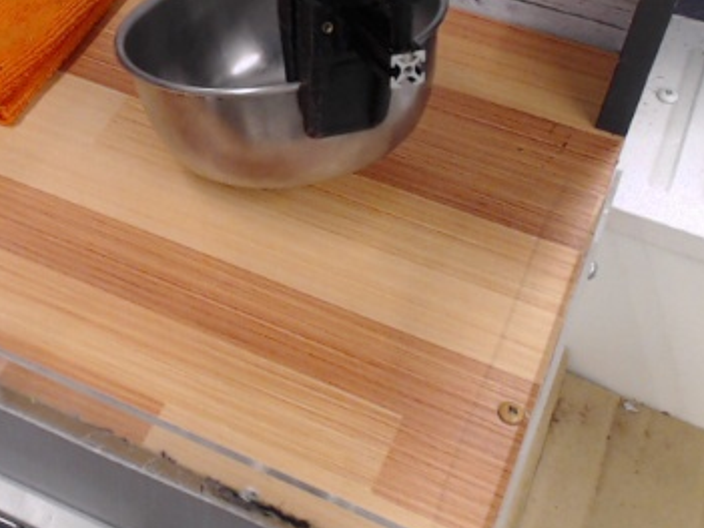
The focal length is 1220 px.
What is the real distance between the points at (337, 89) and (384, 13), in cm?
2.9
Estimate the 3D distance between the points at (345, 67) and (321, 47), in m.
0.016
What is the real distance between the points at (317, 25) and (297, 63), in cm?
3.3
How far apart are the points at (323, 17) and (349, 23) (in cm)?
0.8
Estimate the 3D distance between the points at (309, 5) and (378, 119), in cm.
4.7
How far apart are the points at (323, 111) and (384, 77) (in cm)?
2.2
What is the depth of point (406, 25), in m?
0.331
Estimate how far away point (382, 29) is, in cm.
34.3
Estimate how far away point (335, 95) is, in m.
0.369
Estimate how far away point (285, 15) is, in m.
0.389
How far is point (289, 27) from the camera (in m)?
0.388
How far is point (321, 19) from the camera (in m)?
0.356
